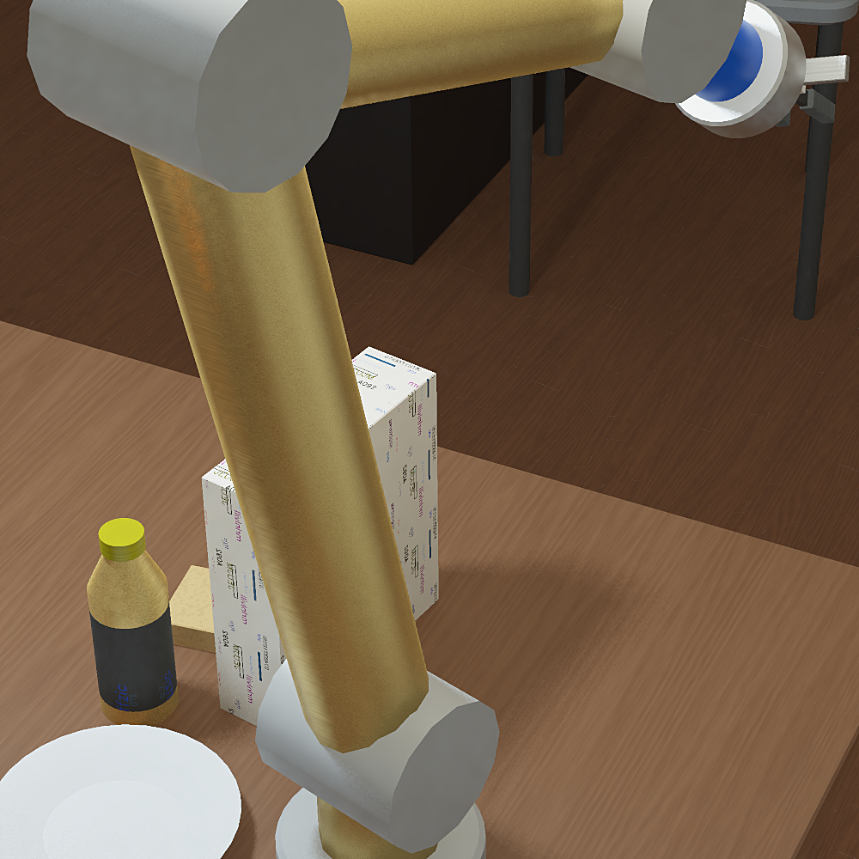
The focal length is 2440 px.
> Does the camera see the point at (201, 535) at a greater distance than the point at (116, 815)? Return a boolean.
true
> Can you tell how far the point at (338, 347) is from the camera? [metres] Number only.
1.25
> closest to cam between the bottle at (131, 629) and the point at (435, 80)?
point at (435, 80)
> How far away does the point at (119, 137) sit from the point where this was shot? [metres] Number only.
1.13
